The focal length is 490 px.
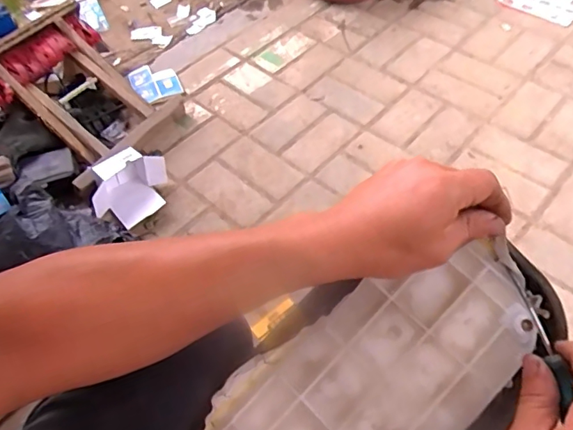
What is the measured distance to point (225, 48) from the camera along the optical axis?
4.366ft

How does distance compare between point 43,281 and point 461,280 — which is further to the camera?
point 461,280

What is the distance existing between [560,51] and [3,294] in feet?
4.562

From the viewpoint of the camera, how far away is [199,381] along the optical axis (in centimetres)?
35.1

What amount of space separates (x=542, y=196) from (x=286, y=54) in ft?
2.312

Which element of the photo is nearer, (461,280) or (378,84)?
(461,280)

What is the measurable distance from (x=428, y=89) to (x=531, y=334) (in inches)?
37.30

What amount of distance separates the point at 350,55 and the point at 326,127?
26.1cm

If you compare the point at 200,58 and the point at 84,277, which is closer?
the point at 84,277

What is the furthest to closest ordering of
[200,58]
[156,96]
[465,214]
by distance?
[200,58], [156,96], [465,214]

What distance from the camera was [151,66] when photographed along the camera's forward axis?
1.280 m

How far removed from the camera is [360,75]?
1238 millimetres

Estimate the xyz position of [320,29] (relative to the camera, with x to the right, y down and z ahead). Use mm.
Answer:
(94, -520, 1356)

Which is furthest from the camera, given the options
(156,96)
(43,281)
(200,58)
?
(200,58)

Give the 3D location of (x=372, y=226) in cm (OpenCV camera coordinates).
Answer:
(5.4, 0.7, 31.5)

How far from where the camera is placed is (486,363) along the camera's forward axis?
36.1cm

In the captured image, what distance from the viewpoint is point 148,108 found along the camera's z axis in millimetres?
1113

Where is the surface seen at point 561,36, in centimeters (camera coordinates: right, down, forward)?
(72.7, -47.4, 131.2)

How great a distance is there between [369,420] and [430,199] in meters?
0.165

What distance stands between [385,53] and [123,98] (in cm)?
67.4

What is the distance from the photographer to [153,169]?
1.022m

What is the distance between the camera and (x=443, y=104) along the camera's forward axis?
117.2 cm

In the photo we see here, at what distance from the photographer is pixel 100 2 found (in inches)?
60.38
